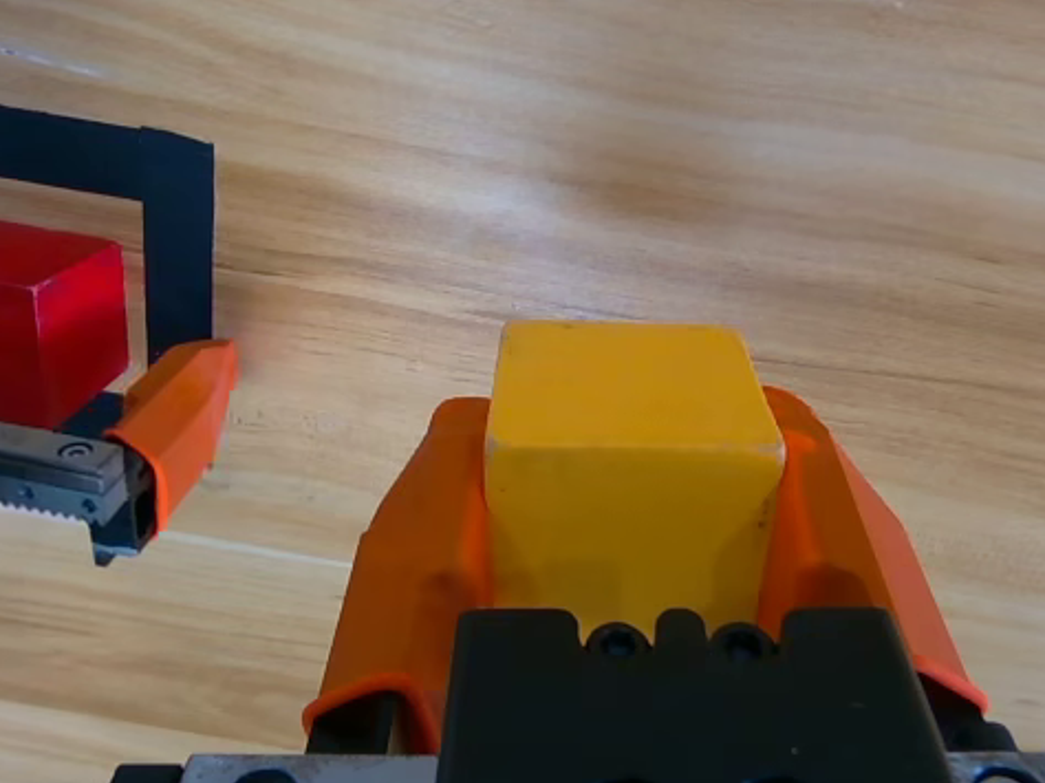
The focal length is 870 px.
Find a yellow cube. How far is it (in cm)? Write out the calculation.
Position in the image: (633, 459)
Edges: (486, 477), (779, 477)
Size in the image = 779 - 486 = 293 px
True size ≈ 4.0 cm
Depth = focal length · true size / size in the image = 870 · 4.0 / 293 = 11.9 cm
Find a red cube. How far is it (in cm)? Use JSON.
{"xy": [20, 305], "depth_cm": 20.7}
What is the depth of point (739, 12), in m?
0.210
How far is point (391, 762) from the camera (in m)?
0.080
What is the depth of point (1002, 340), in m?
0.242
